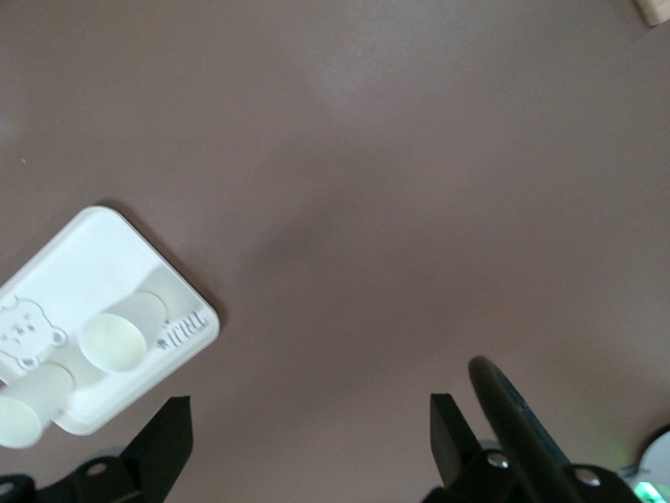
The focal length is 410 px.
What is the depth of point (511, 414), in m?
0.120
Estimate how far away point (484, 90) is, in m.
0.427
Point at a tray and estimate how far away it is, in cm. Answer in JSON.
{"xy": [74, 263], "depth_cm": 49.7}
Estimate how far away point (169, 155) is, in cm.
45.7
